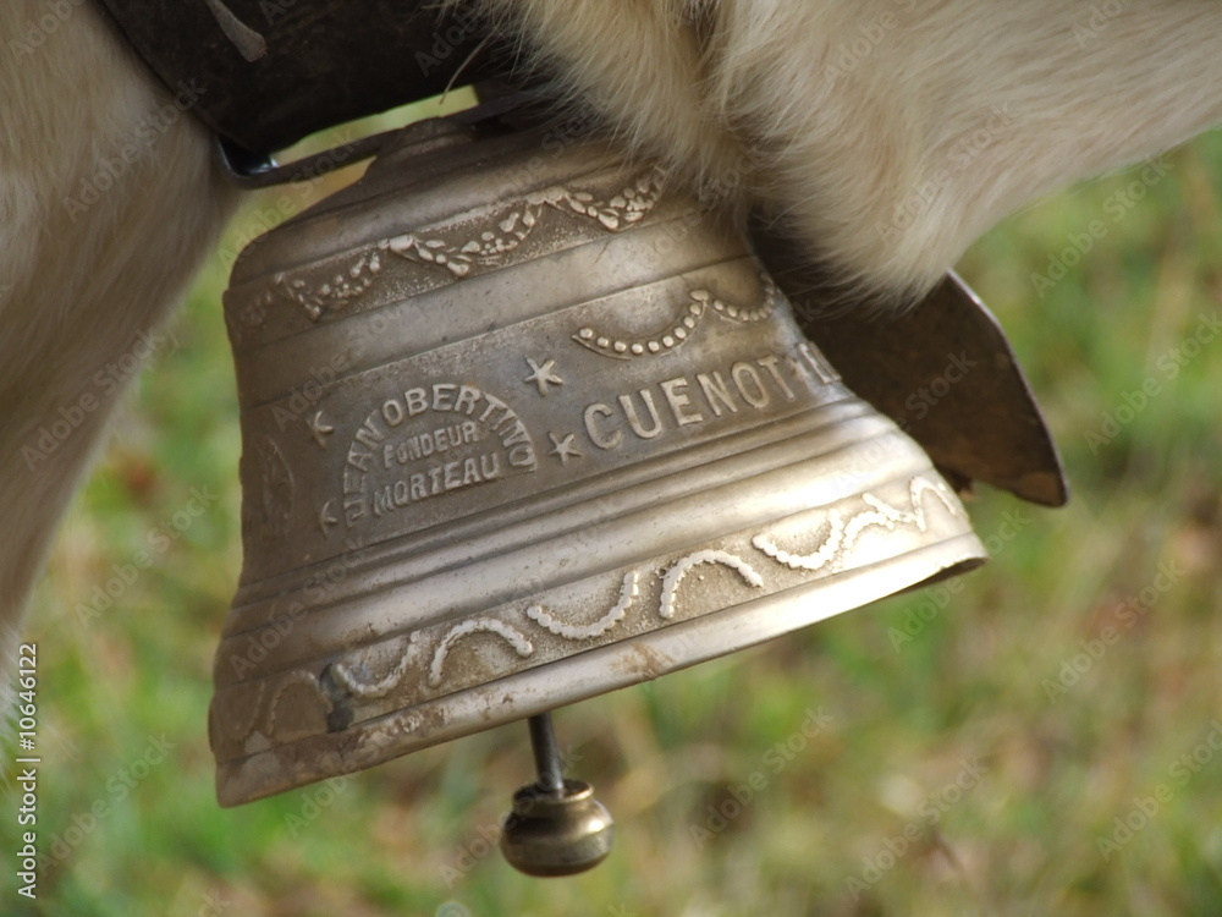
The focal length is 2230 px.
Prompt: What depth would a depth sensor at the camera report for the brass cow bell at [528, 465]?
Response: Around 16.9 inches.

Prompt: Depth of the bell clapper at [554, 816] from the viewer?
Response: Around 18.7 inches.

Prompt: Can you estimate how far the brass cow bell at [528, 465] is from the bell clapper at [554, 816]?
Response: Around 3.5 inches.

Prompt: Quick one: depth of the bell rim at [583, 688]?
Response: Around 16.2 inches.

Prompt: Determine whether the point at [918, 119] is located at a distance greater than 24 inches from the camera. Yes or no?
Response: No.

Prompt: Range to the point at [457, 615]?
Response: Around 16.5 inches.

